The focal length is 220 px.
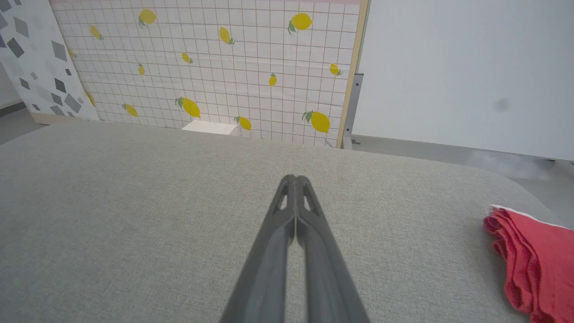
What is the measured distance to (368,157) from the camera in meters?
0.428

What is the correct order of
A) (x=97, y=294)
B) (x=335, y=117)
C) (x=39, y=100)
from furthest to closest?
(x=39, y=100), (x=335, y=117), (x=97, y=294)

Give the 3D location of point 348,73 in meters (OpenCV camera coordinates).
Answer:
(0.231, -0.322, 0.818)

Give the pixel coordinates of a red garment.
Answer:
(536, 260)

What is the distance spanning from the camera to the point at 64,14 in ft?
2.907

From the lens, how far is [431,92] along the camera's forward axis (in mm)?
958

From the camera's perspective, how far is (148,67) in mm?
955

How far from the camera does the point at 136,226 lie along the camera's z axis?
259 millimetres

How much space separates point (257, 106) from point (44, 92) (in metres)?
1.250

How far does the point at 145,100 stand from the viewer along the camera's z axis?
1.054 m

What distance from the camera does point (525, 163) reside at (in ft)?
3.446

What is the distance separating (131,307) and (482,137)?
1.378 m

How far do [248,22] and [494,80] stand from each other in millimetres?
1018

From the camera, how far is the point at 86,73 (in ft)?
3.394

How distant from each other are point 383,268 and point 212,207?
0.691 ft

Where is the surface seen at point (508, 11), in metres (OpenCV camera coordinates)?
(0.815, -0.548, 0.755)

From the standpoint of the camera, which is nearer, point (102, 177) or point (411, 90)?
point (102, 177)
